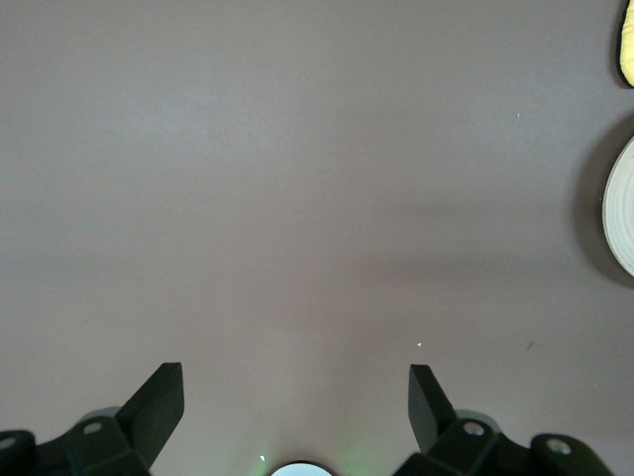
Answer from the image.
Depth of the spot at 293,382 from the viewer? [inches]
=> Around 26.6 in.
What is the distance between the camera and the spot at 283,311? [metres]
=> About 0.648 m.
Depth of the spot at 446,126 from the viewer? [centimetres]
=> I'd estimate 57.6 cm.
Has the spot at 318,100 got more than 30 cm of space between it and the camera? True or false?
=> True
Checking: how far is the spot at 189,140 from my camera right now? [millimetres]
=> It's about 593 mm away.
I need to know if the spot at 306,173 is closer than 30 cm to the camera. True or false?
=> False
